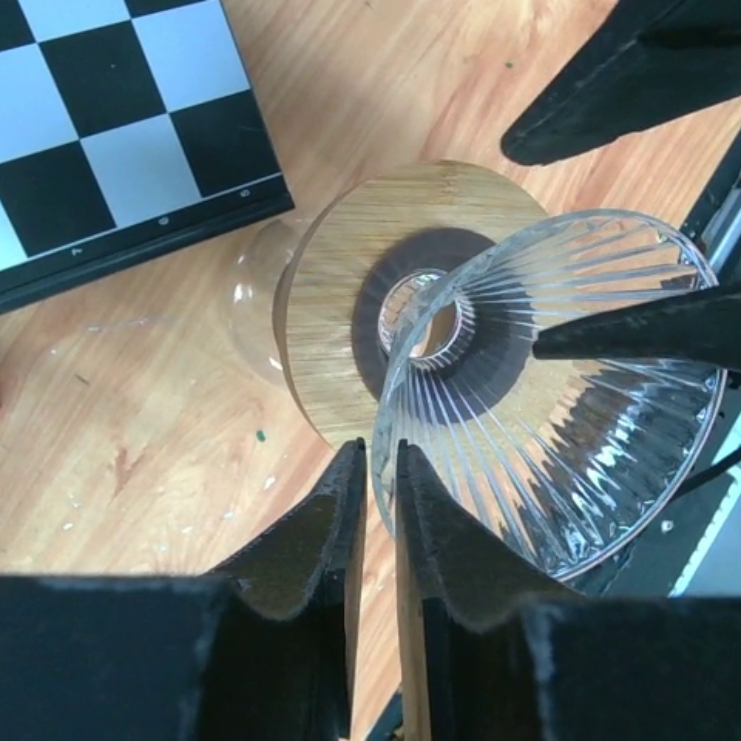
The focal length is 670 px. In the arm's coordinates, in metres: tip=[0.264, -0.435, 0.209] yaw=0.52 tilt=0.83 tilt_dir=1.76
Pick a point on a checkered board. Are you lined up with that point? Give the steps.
Checkered board: at (27, 135)
Going straight down, the gripper lands at: (328, 419)
Offset right in the image ≈ -0.088 m
Offset up in the image ≈ 0.093 m
Image right, in the arm's axes = (cos(yaw), sin(yaw)) = (cos(0.52), sin(0.52)) = (0.868, 0.497)
Image up, in the arm's axes = (-sin(yaw), cos(yaw)) = (-0.497, 0.868)
Move = offset right * image right + offset up * image up = -0.088 * (0.868, 0.497) + 0.093 * (-0.497, 0.868) = (-0.123, 0.037) m
New position = tip + move = (0.264, -0.435) + (-0.123, 0.037) = (0.141, -0.398) m
Distance to move = sqrt((-0.123)^2 + 0.037^2) = 0.128 m
Lined up (within 0.02 m)? 0.128 >= 0.02, so no
